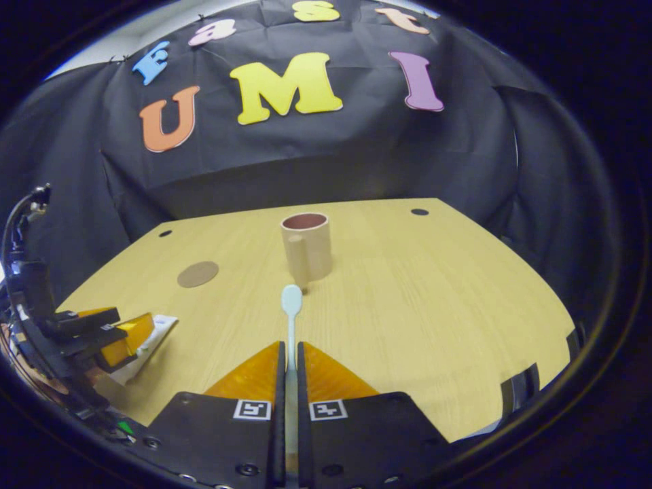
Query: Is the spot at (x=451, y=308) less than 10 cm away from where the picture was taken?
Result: nope
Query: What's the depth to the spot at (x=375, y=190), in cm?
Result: 69.4 cm
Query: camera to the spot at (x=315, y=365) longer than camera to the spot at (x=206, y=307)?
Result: nope
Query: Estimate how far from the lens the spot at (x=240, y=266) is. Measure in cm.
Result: 40.2 cm
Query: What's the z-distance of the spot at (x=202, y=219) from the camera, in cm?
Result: 70.1 cm
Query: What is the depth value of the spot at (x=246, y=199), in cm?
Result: 70.4 cm
